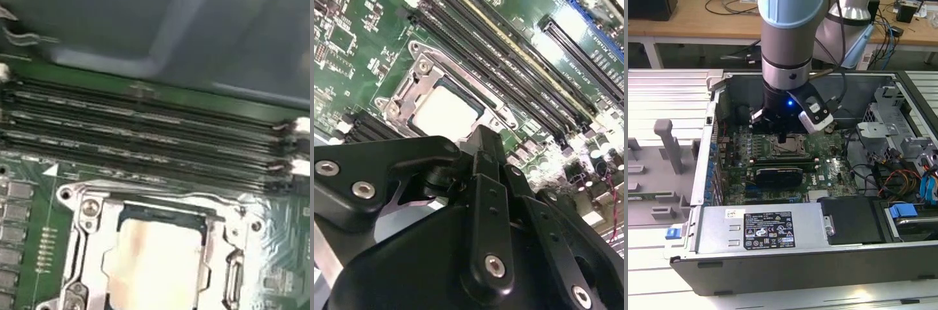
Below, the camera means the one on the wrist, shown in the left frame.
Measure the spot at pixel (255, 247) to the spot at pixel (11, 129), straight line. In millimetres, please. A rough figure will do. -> about 134mm
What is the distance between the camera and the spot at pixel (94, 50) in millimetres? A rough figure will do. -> about 220mm
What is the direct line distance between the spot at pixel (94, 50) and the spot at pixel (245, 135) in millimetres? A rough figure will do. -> about 87mm
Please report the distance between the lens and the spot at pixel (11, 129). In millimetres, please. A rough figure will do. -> about 214mm
